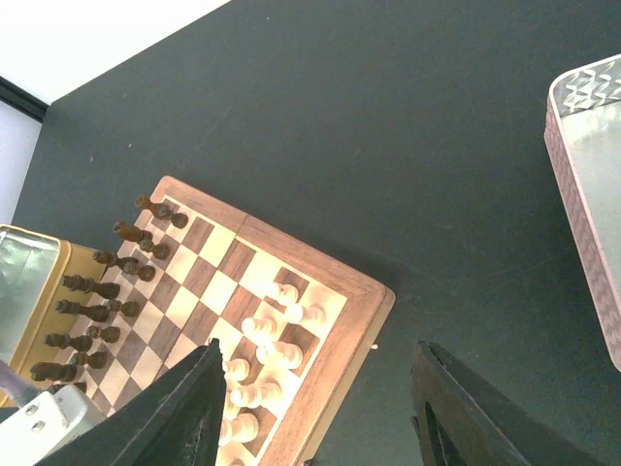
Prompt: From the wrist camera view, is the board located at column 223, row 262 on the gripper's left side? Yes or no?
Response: Yes

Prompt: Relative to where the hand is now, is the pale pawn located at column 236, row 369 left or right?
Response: left

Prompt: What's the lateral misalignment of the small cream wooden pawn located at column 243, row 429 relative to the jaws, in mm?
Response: left: 47

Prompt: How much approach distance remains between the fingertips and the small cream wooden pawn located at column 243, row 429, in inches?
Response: 3.9

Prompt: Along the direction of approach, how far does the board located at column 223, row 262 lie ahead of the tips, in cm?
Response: 21.2

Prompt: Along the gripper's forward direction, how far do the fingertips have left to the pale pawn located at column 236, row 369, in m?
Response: 0.130

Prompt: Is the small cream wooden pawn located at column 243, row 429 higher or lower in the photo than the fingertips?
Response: Lower

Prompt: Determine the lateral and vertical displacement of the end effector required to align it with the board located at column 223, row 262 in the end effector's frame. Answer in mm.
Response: left: 78, down: 94

